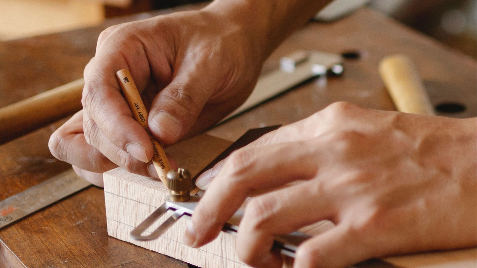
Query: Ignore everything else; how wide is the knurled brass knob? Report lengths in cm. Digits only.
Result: 1.2
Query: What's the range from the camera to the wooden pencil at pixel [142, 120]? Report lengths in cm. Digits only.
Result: 36.3
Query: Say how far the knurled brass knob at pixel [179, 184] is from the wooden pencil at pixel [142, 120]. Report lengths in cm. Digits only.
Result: 5.3
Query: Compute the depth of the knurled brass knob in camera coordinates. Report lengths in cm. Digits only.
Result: 32.9
